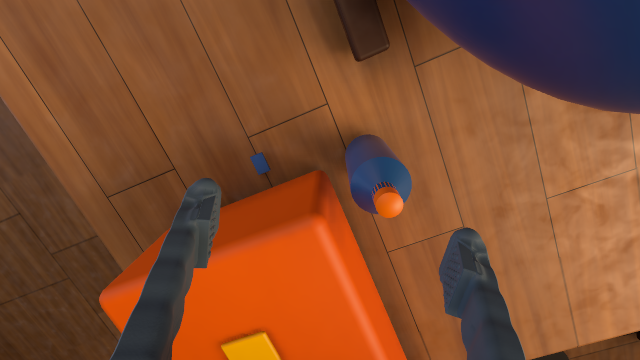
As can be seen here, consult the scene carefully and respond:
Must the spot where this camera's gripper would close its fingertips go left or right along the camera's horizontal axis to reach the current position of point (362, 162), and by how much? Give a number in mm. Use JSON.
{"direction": "right", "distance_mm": 28}

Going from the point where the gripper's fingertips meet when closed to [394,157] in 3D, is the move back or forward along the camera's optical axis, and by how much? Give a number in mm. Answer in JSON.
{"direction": "forward", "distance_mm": 90}

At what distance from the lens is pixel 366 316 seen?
0.272 metres

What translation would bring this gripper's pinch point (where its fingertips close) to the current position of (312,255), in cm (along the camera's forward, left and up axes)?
(7.4, 1.3, -3.4)

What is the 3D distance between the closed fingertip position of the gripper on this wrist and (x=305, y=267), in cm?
9.1

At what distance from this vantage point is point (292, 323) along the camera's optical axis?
27.0 cm

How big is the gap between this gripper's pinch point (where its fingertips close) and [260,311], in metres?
0.139

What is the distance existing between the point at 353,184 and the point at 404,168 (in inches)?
1.73

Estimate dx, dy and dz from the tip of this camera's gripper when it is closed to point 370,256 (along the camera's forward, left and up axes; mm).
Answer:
(232, -59, -73)

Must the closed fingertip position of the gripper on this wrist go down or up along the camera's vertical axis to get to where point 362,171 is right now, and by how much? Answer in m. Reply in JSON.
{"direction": "up", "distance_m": 0.034}

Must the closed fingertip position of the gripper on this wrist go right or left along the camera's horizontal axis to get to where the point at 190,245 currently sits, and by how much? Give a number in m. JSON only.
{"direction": "left", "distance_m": 0.057}

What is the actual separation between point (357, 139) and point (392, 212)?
0.463 ft

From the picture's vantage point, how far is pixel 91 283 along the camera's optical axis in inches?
51.73

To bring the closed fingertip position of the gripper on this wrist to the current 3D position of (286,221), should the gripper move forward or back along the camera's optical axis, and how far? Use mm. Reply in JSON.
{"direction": "forward", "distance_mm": 77}

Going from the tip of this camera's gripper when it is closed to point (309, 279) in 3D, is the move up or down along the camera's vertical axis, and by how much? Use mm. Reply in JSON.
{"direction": "down", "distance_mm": 55}

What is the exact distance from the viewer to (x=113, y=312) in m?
0.273

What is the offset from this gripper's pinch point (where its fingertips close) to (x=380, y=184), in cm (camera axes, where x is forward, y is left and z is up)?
(6.7, -4.0, 2.3)

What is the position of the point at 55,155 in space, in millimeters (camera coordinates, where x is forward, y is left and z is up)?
(377, 320, 30)

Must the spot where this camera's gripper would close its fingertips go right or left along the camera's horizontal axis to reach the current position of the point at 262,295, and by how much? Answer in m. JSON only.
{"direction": "left", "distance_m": 0.056}

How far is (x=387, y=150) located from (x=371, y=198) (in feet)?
0.191
